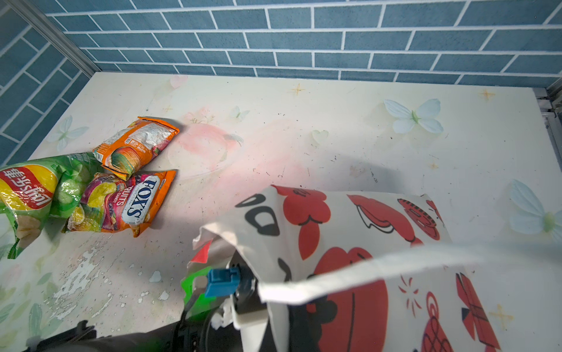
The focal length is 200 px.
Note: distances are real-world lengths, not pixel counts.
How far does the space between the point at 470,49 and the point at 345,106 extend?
0.24 meters

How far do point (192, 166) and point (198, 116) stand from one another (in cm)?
12.8

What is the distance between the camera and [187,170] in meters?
0.41

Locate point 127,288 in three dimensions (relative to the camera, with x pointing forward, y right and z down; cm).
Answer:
(33.2, -26.7, 16.3)

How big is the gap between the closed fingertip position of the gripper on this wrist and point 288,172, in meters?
0.29

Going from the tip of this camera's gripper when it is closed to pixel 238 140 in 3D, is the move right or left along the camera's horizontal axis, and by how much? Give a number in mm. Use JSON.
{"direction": "left", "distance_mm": 100}

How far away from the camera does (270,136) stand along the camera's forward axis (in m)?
0.41

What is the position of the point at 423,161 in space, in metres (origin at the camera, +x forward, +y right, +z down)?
(0.351, 0.244, -0.039)

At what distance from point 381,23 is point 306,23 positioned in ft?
0.46

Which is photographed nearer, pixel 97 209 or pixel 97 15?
pixel 97 209

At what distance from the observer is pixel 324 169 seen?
0.37 meters

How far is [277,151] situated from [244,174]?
0.08 m

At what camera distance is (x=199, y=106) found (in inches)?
18.76

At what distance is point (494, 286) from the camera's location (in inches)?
10.56

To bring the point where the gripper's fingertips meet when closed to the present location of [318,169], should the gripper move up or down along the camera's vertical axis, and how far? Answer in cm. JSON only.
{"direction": "up", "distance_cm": 7.6}

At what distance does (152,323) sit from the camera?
0.30 metres

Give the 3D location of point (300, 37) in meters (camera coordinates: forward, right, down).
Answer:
(0.415, 0.030, -0.288)

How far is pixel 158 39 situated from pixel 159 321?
1.897 ft

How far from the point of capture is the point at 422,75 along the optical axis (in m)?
0.42

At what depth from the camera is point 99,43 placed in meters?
0.54

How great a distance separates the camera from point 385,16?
35.5 centimetres

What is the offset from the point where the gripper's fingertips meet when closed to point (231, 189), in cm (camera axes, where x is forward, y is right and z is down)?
(28.1, -10.2, -4.2)

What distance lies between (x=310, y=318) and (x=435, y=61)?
0.51m

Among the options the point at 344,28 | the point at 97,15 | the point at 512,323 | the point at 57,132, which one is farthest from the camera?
the point at 57,132

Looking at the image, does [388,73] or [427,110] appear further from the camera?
[388,73]

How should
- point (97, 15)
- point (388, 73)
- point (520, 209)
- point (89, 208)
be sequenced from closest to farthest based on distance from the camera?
point (520, 209)
point (89, 208)
point (388, 73)
point (97, 15)

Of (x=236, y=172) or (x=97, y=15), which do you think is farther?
(x=97, y=15)
